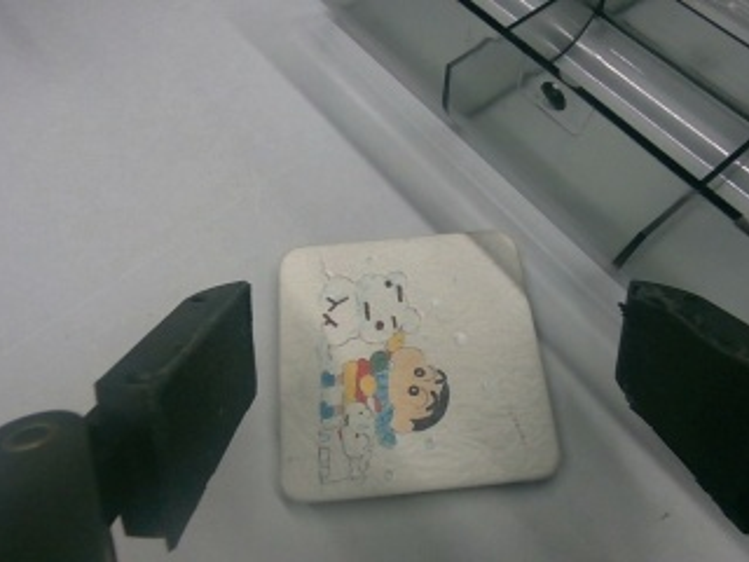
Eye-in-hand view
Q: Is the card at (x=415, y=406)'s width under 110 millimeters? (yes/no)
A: Yes.
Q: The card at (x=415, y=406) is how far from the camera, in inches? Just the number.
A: 4.3
